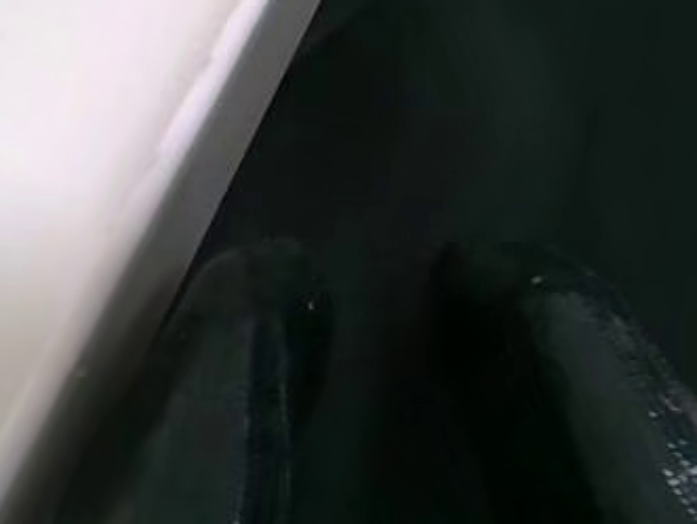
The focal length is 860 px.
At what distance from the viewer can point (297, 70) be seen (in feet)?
0.418

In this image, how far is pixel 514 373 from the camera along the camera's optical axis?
0.072 m

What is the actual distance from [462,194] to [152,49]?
0.049m

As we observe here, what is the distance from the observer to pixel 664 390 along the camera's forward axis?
2.55 inches

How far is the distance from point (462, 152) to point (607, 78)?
31mm

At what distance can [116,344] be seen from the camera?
3.26 inches

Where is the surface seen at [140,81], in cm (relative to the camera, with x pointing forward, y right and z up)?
(11.7, -2.9, 2.5)

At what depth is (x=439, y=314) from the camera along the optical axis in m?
0.093

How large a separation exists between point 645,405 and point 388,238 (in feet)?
0.184

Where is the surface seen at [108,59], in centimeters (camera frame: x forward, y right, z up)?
(12.0, -3.5, 2.9)

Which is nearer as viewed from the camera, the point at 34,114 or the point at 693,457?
the point at 693,457

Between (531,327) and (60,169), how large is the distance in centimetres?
7.2

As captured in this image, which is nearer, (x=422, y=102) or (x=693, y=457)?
(x=693, y=457)

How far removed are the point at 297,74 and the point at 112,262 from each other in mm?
57

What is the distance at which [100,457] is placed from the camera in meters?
0.063

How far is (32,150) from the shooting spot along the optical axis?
116 mm

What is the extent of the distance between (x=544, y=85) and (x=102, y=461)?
0.098 metres

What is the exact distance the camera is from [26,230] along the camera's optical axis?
0.112 meters

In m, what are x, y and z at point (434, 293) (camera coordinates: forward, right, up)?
(0.094, 0.009, -0.003)

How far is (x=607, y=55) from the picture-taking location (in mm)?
139
